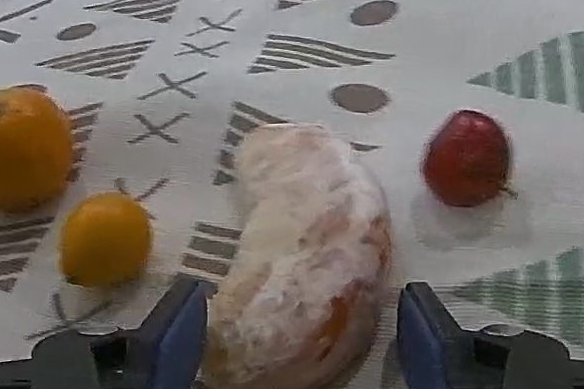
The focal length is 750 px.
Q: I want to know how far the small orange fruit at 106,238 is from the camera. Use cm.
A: That's 18.5 centimetres.
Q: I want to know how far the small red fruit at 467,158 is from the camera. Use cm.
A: That's 18.8 centimetres.
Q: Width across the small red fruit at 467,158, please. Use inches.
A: It's about 0.9 inches across.
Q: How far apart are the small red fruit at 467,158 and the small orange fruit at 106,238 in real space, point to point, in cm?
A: 9.5 centimetres or so.
